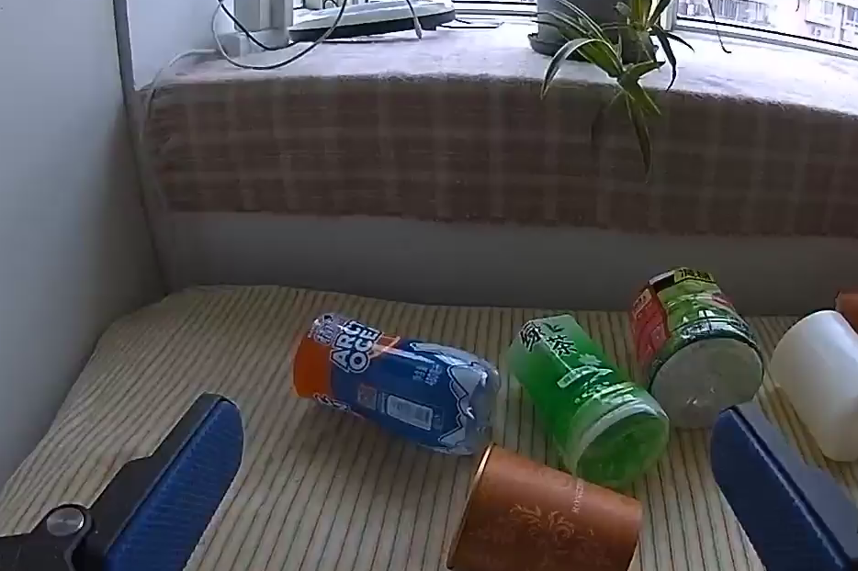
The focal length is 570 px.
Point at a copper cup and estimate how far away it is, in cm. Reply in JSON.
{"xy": [533, 522], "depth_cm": 23.7}
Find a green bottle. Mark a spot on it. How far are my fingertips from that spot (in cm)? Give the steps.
Where the fingertips would meet: pixel (470, 391), depth ≈ 13.1 cm
Green bottle: pixel (609, 431), depth ≈ 29.2 cm
Ahead = object depth - fingertip depth = 29.2 - 13.1 = 16.1 cm
Right of the fingertips ≈ 7.6 cm
Down from the fingertips ≈ 6.8 cm
Straight-line distance = √(ahead² + right² + down²) = √(16.1² + 7.6² + 6.8²) = 19.1 cm
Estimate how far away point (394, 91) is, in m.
0.472
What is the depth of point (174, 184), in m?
0.521
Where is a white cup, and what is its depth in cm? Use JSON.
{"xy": [834, 382], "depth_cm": 31.5}
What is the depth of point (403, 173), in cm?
50.2
